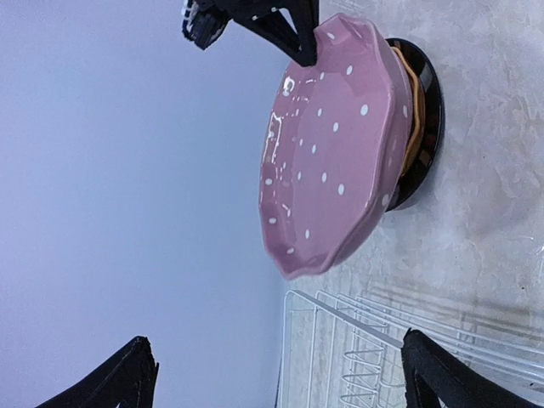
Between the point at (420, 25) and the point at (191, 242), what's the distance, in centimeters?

They're about 56.9 cm apart.

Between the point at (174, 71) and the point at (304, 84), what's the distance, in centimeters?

They're about 44.4 cm apart.

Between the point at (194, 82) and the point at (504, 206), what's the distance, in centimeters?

They're about 59.8 cm apart.

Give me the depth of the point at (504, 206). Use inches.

Roughly 8.0 in.

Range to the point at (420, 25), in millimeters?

288 mm or so.

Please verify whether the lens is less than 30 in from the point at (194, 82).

Yes.

